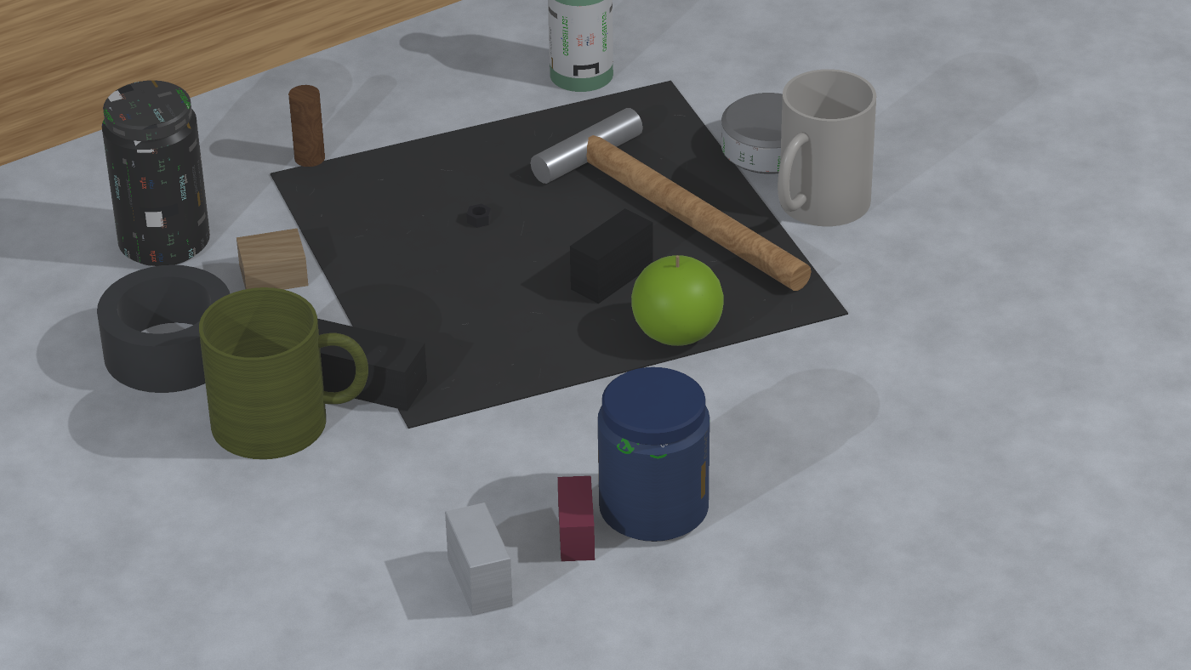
1. How far does the block located at (x=479, y=559) lie from the point of view of this shot? Use m. Roughly is fine.
2.2
2. Report the depth value at point (x=549, y=274). Use m. Roughly is fine.
2.5
3. Give me the depth of the jar located at (x=653, y=454). Use m. Roughly is fine.
2.2
4. dist the mug located at (x=269, y=372) to the jar located at (x=653, y=454)? Use m. Roughly is fine.
0.3
5. depth of the mug located at (x=269, y=372)
Use m. Roughly is fine.
2.3
